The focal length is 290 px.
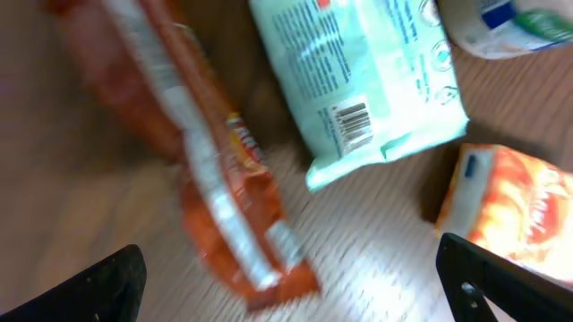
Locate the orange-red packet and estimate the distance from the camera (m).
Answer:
(206,179), 0.109 m

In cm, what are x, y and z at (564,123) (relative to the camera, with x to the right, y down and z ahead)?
(16.6, -2.1, 17.0)

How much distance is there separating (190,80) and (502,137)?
173 mm

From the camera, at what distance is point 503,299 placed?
67 millimetres

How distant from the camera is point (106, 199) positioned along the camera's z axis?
0.477 ft

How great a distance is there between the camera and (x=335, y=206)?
15.9 cm

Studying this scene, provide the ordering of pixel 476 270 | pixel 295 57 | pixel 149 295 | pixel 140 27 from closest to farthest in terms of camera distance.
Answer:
pixel 476 270
pixel 140 27
pixel 295 57
pixel 149 295

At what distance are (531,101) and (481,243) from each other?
0.303 feet

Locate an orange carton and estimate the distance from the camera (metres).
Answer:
(518, 219), 0.141 metres

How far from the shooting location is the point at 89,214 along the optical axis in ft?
0.477

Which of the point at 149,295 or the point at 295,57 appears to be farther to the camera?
the point at 149,295

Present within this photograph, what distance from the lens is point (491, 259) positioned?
0.244 ft

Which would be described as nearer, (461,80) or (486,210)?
(486,210)

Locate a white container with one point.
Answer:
(510, 21)

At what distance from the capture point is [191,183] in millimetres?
108

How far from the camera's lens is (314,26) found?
129 millimetres

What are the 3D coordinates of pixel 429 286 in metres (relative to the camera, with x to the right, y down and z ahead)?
(0.086, 0.075, 0.171)

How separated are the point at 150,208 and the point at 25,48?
9.5 cm

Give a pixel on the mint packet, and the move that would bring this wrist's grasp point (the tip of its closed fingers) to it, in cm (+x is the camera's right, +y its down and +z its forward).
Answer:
(359, 62), offset (3.4, -7.8, 3.4)

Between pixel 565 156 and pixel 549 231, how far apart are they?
2.34 inches

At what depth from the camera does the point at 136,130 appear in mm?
115
